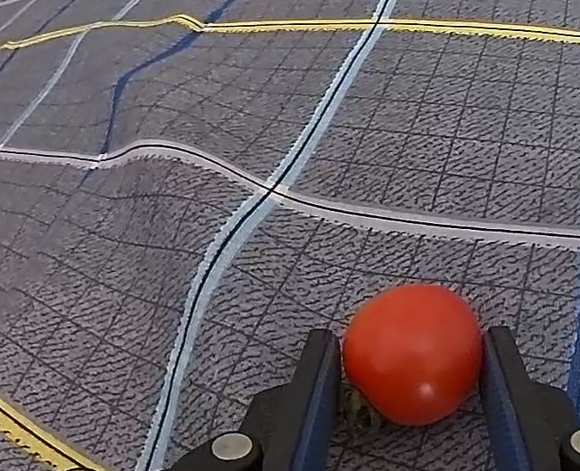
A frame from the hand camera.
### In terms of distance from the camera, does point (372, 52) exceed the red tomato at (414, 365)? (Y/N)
Y.

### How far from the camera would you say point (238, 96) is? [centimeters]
22.6 cm.

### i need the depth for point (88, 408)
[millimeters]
147 mm.

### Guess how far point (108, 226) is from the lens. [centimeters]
19.2 cm.

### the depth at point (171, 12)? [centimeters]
31.2 cm.

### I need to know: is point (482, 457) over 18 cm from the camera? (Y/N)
N.

